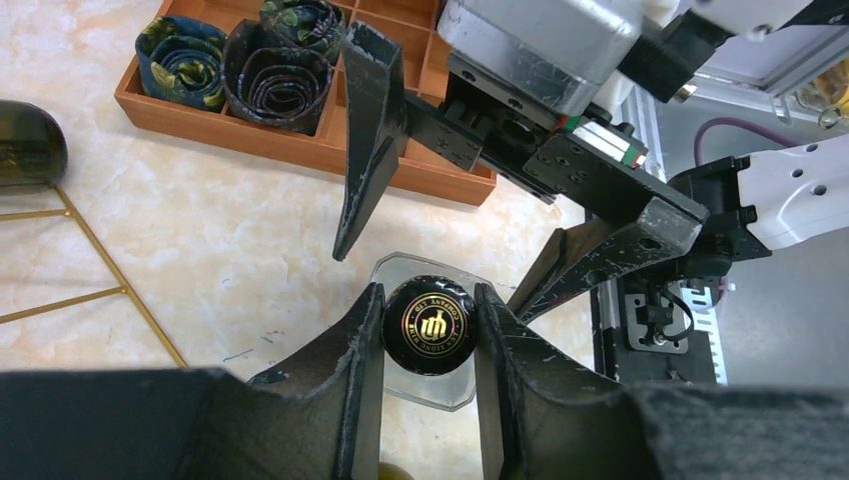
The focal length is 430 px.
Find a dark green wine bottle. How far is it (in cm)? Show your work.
Pixel: (33, 149)
Edges: (34, 106), (34, 180)
Apparent size = 180 − 106 = 74 px
Actual size ≈ 5.9 cm
Depth = focal length × actual size / apparent size = 430 × 5.9 / 74 = 34.3 cm
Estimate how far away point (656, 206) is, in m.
0.146
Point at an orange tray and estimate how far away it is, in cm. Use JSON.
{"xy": [401, 19], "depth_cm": 49.8}
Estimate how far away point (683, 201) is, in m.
0.146
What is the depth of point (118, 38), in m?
0.439
